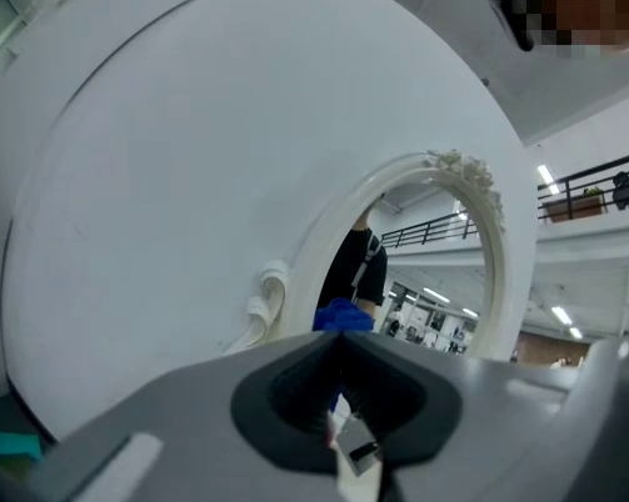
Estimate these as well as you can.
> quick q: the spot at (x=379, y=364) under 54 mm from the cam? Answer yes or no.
no
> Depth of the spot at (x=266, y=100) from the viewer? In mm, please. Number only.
313
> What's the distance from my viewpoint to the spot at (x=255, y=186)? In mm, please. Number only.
304
